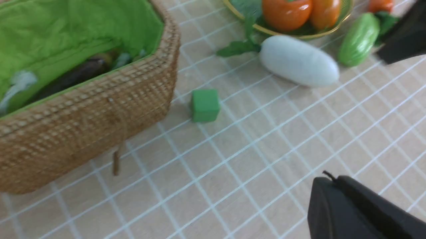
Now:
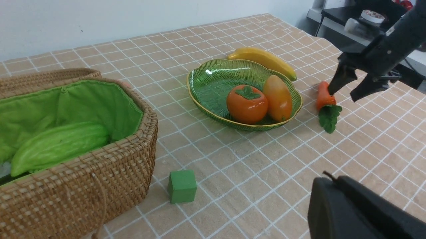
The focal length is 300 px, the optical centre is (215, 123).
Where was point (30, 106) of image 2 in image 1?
[36, 9]
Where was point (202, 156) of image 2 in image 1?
[228, 70]
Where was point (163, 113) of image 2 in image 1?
[187, 11]
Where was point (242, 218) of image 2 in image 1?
[263, 142]
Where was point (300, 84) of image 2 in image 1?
out of view
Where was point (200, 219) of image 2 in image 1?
[220, 141]
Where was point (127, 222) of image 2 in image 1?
[149, 138]
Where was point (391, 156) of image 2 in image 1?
out of view
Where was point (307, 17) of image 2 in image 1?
out of view
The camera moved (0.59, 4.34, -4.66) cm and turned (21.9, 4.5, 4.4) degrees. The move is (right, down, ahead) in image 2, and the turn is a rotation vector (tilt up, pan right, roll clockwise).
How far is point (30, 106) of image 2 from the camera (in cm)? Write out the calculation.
Same point in image 1: (36, 9)
Lens distortion: small
Without the rotation = (36, 9) rotated by (-21.9, -4.5, -4.4) degrees = (10, 141)
Shift in y = 141 - 106 = 35 px
Pixels from centre = 141 - 123 = 18 px
Depth = (focal length * move down - pixels from centre * move ahead) / shift = (300 * 4.34 - 18 * (-4.66)) / 35 = (1302 - (-83.88)) / 35 = 1385.88 / 35 = 39.6 cm
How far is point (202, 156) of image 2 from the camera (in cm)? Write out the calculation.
Same point in image 1: (228, 70)
Lens distortion: small
Without the rotation = (228, 70) rotated by (-21.9, -4.5, -4.4) degrees = (205, 186)
Shift in y = 186 - 156 = 30 px
Pixels from centre = 186 - 123 = 63 px
Depth = (focal length * move down - pixels from centre * move ahead) / shift = (300 * 4.34 - 63 * (-4.66)) / 30 = (1302 - (-293.58)) / 30 = 1595.58 / 30 = 53.2 cm
